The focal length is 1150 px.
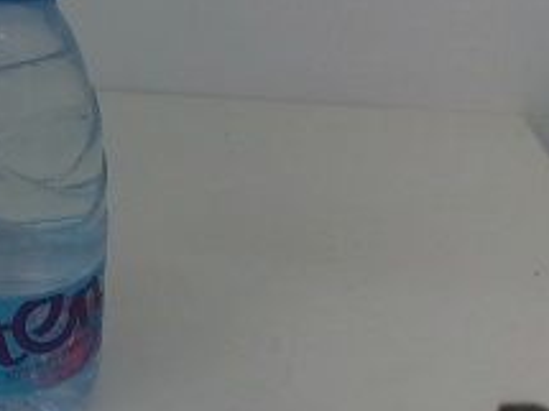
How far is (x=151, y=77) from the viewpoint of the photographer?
2.105ft

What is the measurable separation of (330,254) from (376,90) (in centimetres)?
16.8

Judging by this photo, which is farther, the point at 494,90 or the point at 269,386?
the point at 494,90

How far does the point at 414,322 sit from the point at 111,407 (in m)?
0.138

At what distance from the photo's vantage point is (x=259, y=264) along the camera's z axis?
50.0cm

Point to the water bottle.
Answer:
(6,185)

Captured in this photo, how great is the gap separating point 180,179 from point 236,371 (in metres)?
0.155

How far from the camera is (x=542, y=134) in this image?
683 mm

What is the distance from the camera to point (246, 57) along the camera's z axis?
0.641 metres

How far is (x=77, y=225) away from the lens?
34.9cm

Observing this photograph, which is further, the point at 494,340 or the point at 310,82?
the point at 310,82

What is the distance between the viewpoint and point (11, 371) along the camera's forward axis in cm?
35.5

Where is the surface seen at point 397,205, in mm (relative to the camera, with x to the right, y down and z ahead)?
(56, 0, 568)

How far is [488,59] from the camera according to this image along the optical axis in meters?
0.657

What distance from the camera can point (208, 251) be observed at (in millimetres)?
505

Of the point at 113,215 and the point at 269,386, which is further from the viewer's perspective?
the point at 113,215

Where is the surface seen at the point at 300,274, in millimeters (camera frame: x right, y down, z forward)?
(10, 29, 499)

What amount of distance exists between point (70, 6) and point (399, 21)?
17.6cm
